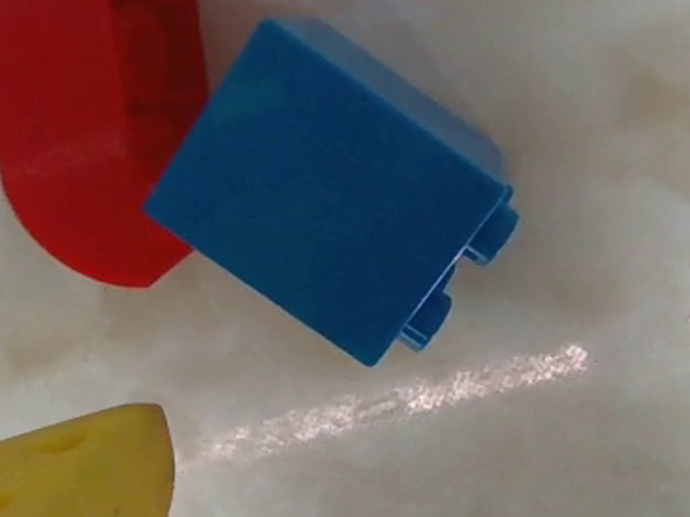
To help someone find the blue brick at (328, 183), should I tell them to look left of the red brick at (83, 125) in the image?
no

From the camera's viewpoint, on which side of the blue brick at (328, 183) is the red brick at (83, 125) not located: right or left?
right

